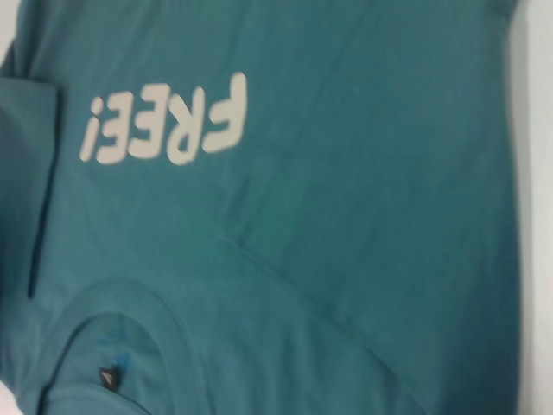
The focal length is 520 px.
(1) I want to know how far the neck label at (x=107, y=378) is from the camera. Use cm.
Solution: 35.6 cm, roughly.
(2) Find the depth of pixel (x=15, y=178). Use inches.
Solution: It's roughly 19.0 in from the lens.
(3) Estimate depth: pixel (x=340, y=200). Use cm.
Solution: Estimated at 26.6 cm.
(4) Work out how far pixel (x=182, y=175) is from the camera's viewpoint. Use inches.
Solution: That's 13.7 in.
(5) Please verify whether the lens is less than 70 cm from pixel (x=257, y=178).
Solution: Yes.
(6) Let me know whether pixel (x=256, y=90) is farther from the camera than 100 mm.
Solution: Yes.
